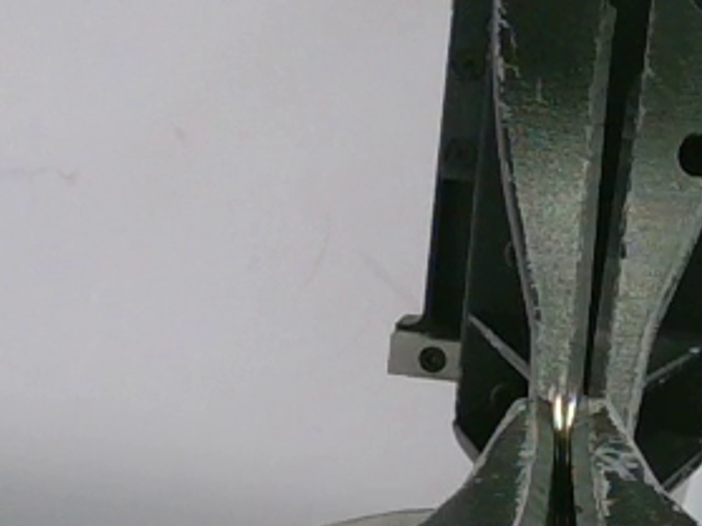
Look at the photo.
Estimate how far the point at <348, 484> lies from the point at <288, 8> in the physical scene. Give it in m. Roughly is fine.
0.38 m
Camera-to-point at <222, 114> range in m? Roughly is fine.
0.85 m
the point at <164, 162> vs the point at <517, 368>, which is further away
the point at <164, 162>
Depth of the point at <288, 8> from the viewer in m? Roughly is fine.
0.82 m
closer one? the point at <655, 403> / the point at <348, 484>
the point at <655, 403>
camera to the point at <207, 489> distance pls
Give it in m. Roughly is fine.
0.94 m
